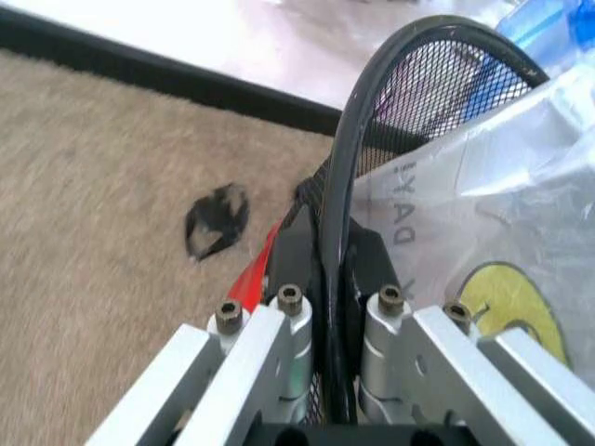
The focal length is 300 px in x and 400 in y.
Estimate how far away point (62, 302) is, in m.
0.300
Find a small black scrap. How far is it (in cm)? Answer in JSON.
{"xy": [218, 216], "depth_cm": 39.9}
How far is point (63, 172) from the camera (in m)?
0.329
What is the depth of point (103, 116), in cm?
36.3
